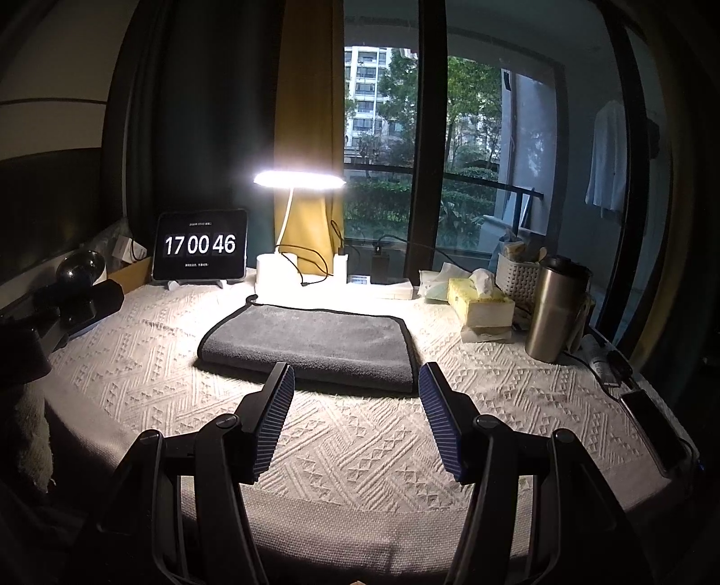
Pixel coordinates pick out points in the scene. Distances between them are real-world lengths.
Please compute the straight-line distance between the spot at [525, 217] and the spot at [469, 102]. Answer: 1.328m
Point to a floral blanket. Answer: I don't see the floral blanket anywhere in the frame.
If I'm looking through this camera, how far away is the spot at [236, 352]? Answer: 0.330m
